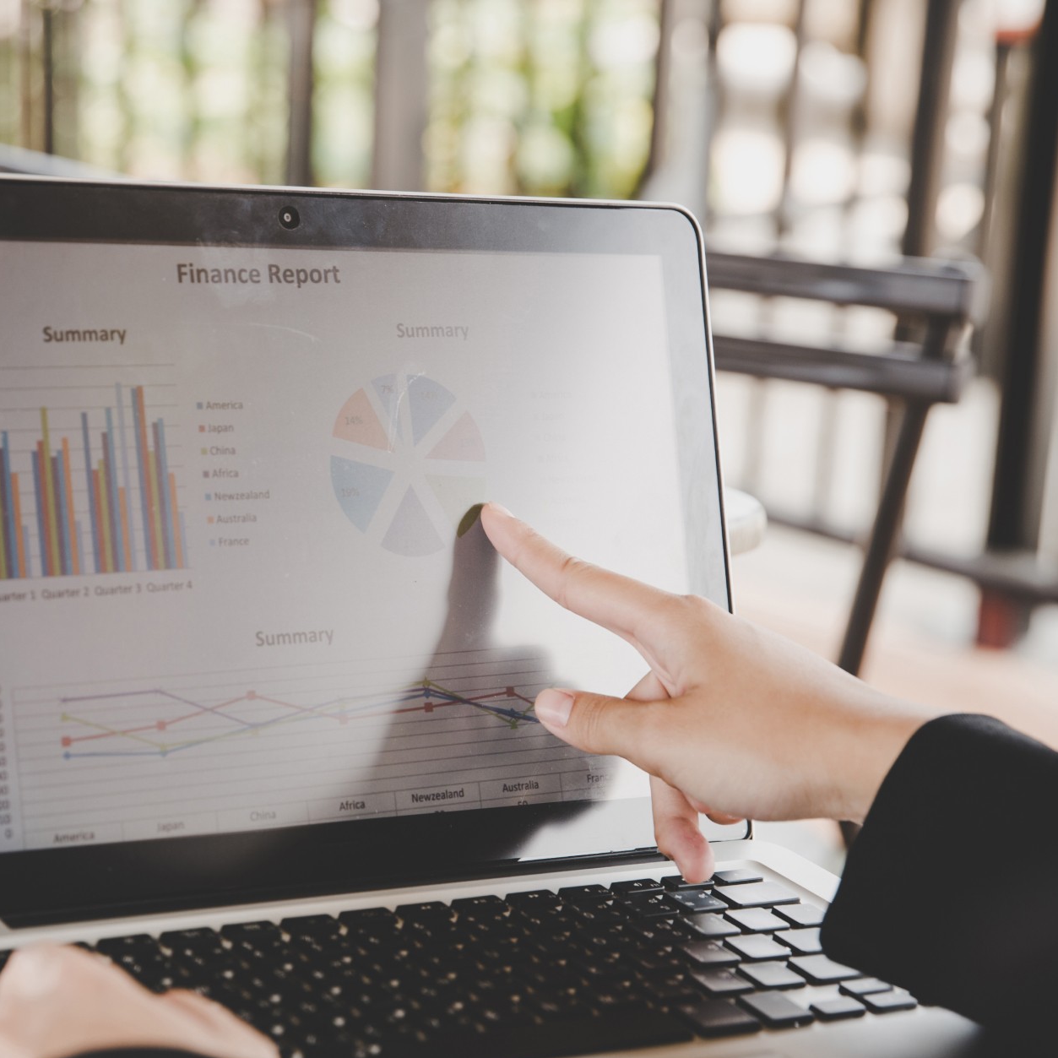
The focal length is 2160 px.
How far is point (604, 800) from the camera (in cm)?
73.4
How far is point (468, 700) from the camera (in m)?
0.72
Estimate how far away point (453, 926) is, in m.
0.67
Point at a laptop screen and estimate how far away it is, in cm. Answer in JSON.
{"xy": [247, 532], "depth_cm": 69.6}
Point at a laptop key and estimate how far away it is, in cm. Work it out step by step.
Pixel: (537, 1039)
Edges: (396, 1056), (686, 1025)
Apparent span = √((686 − 396)² + (1056 − 1025)²) = 292 px
True span ≈ 8.4 cm
Depth = focal length × true span ÷ apparent span = 2160 × 8.4 ÷ 292 = 62.1 cm
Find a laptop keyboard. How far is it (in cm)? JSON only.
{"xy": [507, 973], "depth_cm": 64.8}
